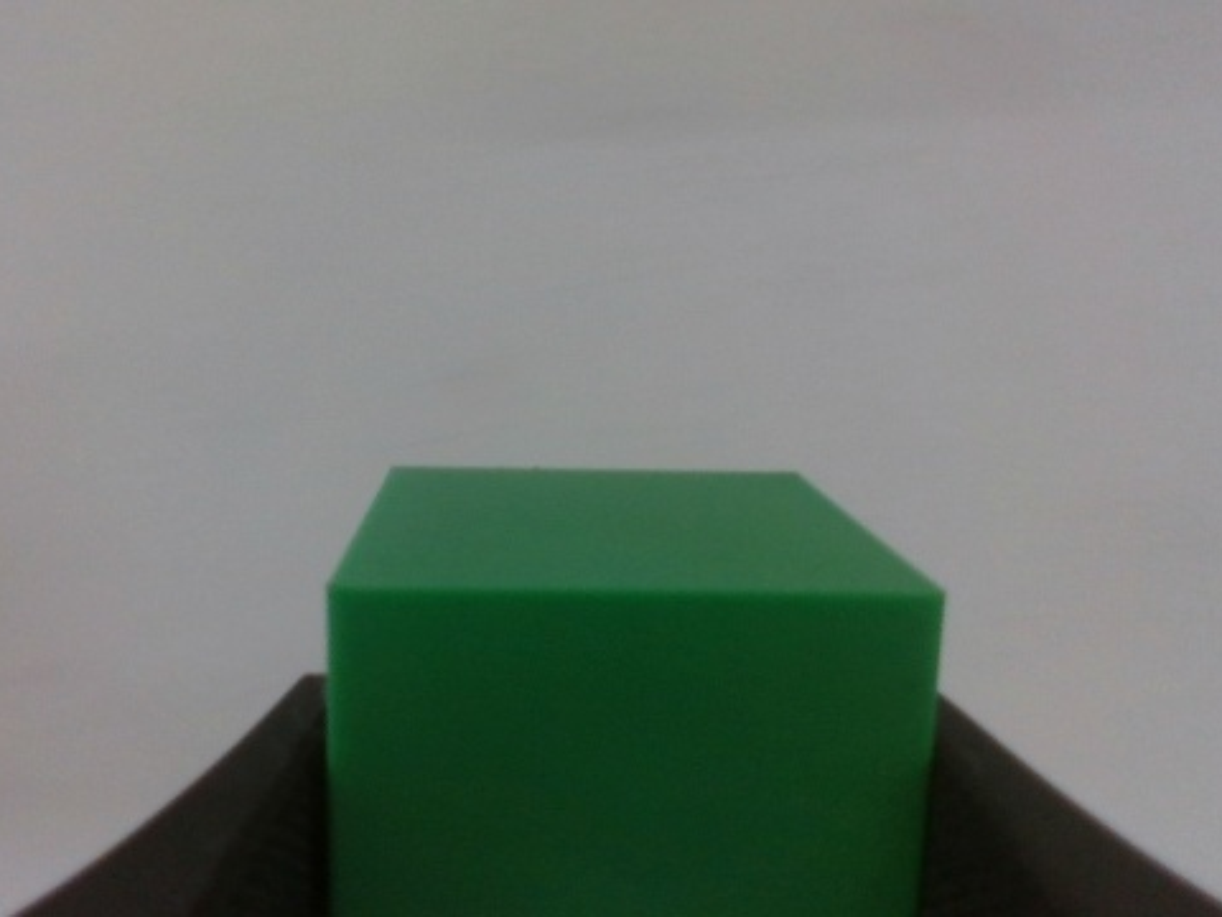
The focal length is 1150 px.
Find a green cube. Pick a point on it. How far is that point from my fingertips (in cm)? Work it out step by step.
Where the fingertips would meet: pixel (609, 763), depth: about 11.9 cm
Green cube: pixel (637, 640), depth: about 10.7 cm
Forward = object depth - fingertip depth = 10.7 - 11.9 = -1.2 cm
Right of the fingertips: about 0.2 cm
Down from the fingertips: about -1.4 cm
Total distance = sqrt(forward^2 + right^2 + down^2) = sqrt((-1.2)^2 + 0.2^2 + (-1.4)^2) = 1.9 cm
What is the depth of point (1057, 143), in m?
0.260
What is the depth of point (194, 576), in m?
0.255
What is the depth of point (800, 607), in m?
0.111
